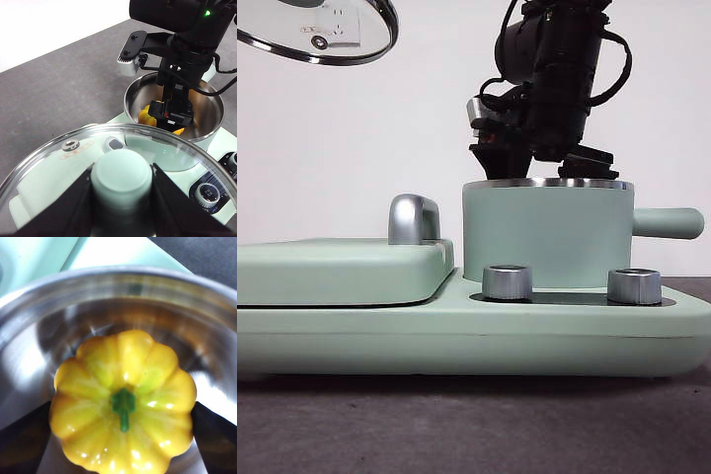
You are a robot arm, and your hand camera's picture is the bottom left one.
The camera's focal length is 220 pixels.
How far are you from the pumpkin near (x=124, y=400)? Measure from the fingertips.
Options: 3.7 centimetres | 2.1 centimetres
2.1 centimetres
